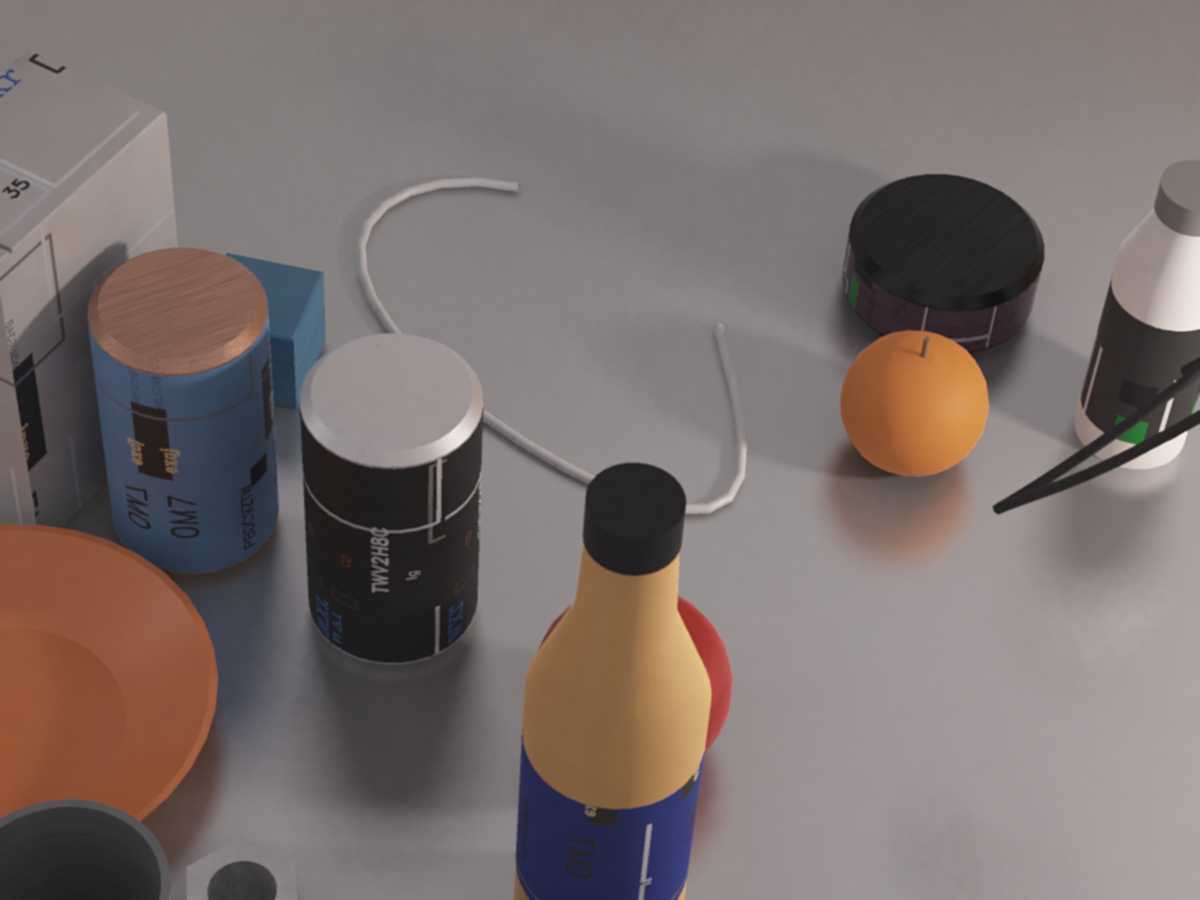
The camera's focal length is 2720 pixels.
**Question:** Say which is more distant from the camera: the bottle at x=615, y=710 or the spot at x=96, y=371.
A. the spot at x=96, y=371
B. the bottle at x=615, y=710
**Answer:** A

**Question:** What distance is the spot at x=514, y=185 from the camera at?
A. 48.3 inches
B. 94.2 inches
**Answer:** A

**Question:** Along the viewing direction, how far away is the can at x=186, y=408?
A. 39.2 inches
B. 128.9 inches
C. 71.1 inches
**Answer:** A

